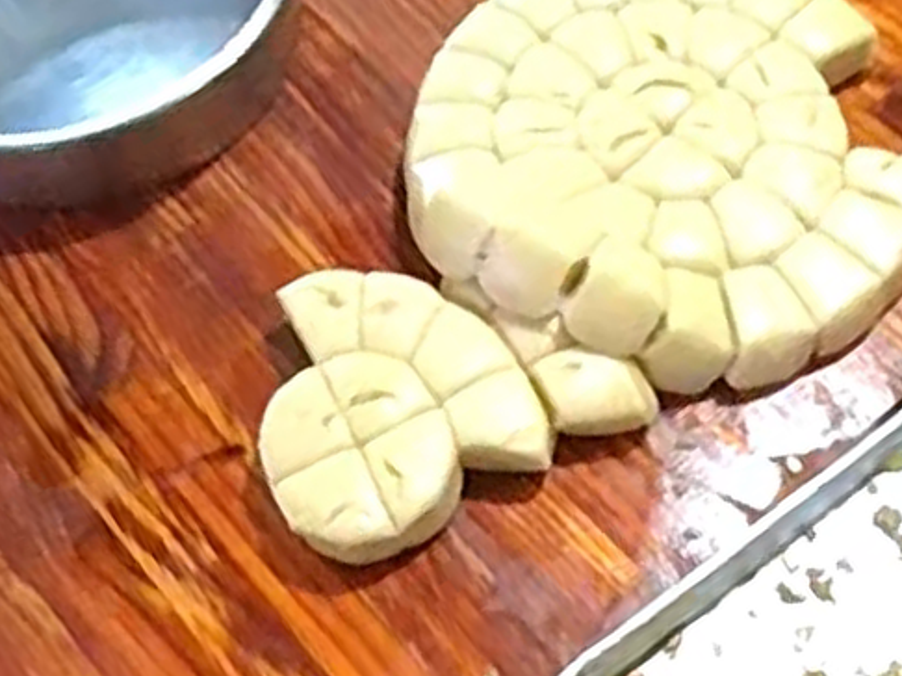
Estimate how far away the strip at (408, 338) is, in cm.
71.1
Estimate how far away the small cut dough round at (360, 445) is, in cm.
68.6
